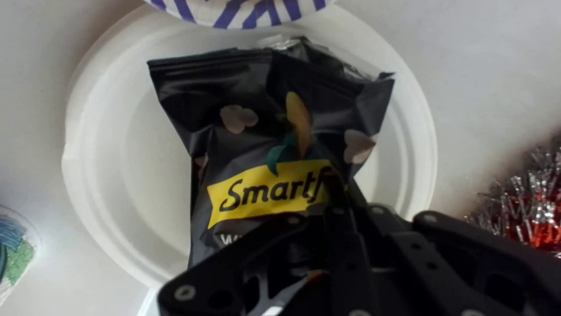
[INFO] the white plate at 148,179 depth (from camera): 216 millimetres
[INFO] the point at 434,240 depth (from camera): 114 millimetres
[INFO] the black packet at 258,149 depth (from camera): 143 millimetres
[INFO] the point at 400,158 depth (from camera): 197 millimetres
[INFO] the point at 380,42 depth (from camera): 170 millimetres
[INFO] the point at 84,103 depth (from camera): 172 millimetres
